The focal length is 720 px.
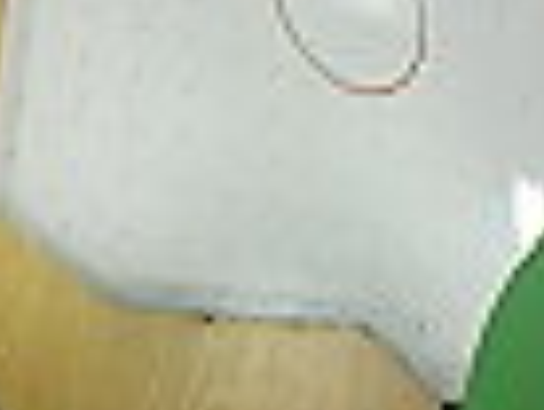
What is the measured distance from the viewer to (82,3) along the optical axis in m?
0.33

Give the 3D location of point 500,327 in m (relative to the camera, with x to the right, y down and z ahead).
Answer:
(0.042, 0.023, 0.128)

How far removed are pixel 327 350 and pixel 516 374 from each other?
0.24 metres

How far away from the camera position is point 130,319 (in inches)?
11.64

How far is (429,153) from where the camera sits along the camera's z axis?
442mm

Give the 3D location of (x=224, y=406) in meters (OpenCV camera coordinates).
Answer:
(-0.019, 0.087, 0.312)

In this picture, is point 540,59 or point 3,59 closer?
point 3,59

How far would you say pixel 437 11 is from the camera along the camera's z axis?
469 millimetres

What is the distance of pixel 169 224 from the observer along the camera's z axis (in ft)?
1.10

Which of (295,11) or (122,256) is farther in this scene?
(295,11)

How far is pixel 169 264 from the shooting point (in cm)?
33.2

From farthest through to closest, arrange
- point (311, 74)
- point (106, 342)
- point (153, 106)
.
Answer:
point (311, 74) → point (153, 106) → point (106, 342)

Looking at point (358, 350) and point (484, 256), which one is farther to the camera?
point (484, 256)

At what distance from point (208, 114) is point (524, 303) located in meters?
0.25

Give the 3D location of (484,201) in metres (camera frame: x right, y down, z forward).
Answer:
(0.142, -0.003, 0.464)

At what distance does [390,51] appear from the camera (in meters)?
0.44

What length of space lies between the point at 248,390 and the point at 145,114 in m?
0.13

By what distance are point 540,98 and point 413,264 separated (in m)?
0.20

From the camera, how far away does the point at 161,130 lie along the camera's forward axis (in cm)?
34.1

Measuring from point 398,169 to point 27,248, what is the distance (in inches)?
8.76

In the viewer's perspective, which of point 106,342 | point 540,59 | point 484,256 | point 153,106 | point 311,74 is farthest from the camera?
point 540,59

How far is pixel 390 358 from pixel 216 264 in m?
0.10

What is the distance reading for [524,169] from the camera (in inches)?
19.54
